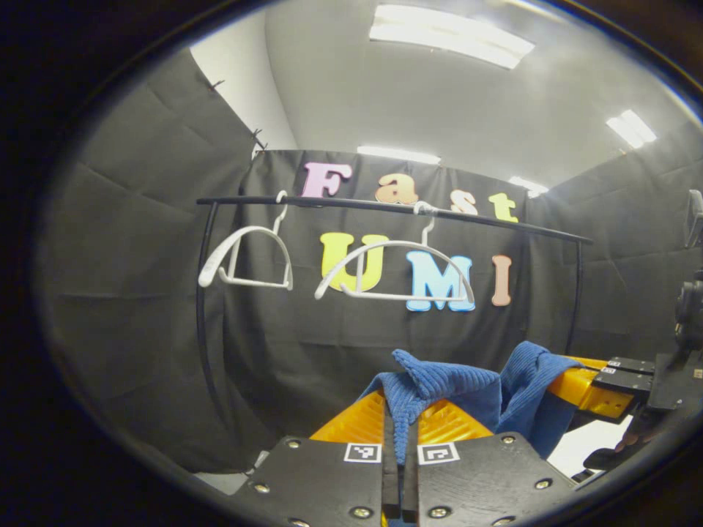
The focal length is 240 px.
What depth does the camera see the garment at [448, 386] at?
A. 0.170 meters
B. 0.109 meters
B.
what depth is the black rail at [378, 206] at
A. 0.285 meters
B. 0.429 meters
B.
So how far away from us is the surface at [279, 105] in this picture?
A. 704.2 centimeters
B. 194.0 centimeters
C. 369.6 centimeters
B.
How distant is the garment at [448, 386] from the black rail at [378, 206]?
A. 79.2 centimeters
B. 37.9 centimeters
B.
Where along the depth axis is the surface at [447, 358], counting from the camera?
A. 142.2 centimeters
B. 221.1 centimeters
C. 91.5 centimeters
C.
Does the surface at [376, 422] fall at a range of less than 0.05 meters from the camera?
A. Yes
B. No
B.
